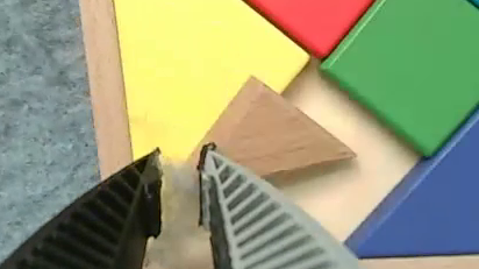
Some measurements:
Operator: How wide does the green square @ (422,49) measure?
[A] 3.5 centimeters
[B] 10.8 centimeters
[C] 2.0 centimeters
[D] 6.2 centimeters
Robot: A
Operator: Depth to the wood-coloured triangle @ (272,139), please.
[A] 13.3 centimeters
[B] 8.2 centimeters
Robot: A
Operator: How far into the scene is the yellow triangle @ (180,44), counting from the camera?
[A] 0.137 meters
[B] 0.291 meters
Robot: A
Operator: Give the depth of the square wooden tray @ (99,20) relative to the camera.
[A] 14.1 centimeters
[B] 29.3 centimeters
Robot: A
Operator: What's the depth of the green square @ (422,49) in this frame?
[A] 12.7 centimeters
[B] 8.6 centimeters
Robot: A
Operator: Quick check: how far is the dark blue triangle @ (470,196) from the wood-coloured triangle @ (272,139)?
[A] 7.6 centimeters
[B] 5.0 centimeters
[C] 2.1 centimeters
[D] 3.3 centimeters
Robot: B
